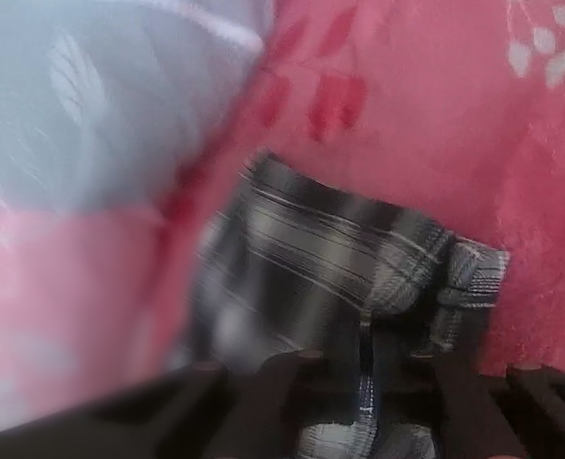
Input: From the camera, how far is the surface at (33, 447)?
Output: About 62 mm.
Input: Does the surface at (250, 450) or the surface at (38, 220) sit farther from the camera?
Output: The surface at (38, 220).
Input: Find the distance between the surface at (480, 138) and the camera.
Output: About 183 mm.
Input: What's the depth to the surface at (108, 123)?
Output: About 322 mm.
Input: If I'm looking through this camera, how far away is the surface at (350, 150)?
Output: About 267 mm.
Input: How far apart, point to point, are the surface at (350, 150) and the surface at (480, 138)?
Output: About 94 mm.
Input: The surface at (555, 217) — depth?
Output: About 143 mm.
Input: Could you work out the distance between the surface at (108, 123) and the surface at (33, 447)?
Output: About 293 mm.
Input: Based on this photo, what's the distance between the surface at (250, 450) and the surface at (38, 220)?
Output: About 302 mm.
